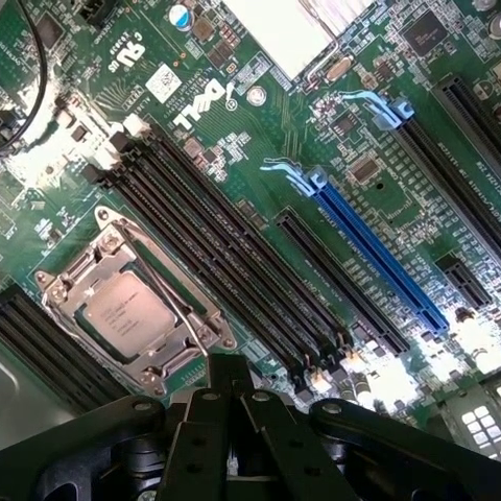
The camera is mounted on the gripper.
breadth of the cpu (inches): 1.6
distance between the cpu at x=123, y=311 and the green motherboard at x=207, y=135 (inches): 4.0
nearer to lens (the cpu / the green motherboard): green motherboard
